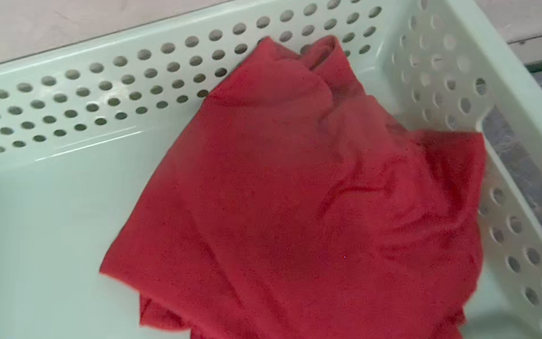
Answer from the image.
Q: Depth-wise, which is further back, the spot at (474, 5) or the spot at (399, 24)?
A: the spot at (399, 24)
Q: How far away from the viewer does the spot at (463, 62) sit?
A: 8.6 inches
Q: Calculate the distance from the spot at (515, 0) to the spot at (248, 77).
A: 7.8 inches
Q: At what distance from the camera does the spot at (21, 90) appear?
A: 8.0 inches
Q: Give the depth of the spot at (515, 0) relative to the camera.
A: 11.4 inches
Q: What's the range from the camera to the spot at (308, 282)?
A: 7.7 inches
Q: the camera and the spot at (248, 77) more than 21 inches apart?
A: no
